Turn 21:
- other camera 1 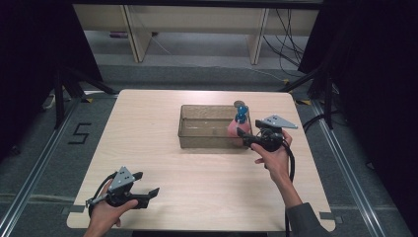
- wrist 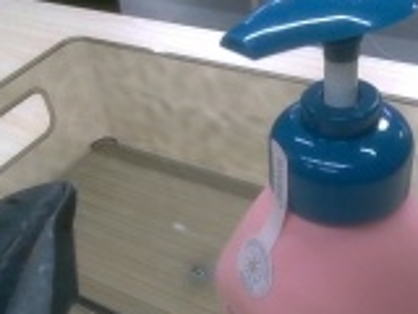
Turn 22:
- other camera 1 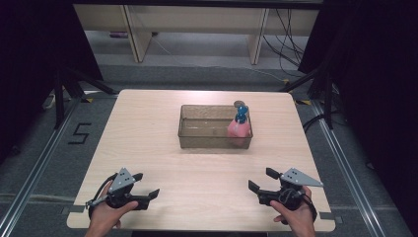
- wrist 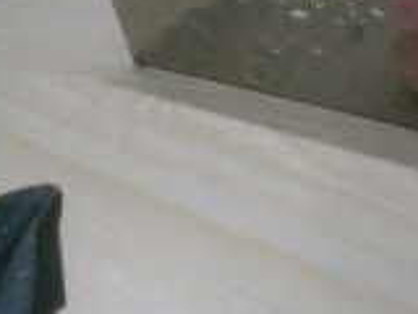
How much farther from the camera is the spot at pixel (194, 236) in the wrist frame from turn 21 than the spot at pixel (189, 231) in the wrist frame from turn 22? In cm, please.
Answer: 5.4 centimetres
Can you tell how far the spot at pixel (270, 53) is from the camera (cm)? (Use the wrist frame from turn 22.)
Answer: Around 29.8 centimetres
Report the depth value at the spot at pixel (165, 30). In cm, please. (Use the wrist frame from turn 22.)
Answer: Around 34.2 centimetres
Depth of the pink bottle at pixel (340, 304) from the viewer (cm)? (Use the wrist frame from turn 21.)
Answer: Around 14.7 centimetres
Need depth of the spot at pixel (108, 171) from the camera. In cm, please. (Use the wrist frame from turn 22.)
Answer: Around 30.4 centimetres
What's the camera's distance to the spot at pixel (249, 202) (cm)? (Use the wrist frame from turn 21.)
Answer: Around 32.6 centimetres
